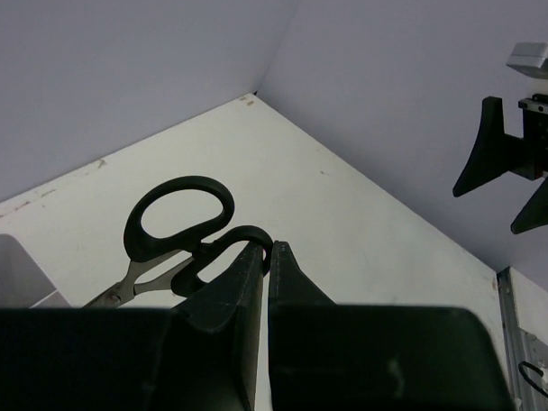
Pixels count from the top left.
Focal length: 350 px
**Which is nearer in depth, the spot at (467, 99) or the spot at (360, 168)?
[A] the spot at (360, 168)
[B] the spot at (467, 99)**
[B]

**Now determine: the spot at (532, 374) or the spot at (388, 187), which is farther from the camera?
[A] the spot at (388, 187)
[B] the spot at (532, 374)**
[A]

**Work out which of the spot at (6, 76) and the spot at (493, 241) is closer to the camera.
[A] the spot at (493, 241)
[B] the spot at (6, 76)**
[B]

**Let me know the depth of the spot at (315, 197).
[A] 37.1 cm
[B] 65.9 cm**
[B]

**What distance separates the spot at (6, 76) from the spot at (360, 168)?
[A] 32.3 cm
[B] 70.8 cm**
[B]

